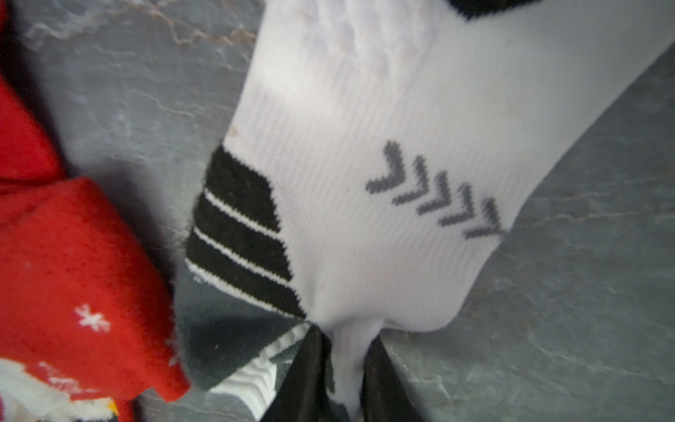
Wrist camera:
Does the spot at pixel <351, 393> fall at a range of less than 100mm from the camera? Answer yes or no.
yes
Which is further off, the spot at pixel <61, 403> or the spot at pixel <507, 157>?
the spot at pixel <61, 403>
Find the distance between the spot at pixel <533, 309> and the camera.
88mm
Give the depth of the spot at pixel <152, 93> relative to the camera.
76mm
What's the distance to the spot at pixel <79, 335> from the camera position?
84mm
I want to know how far the spot at pixel <194, 56> is from the camera.
71mm
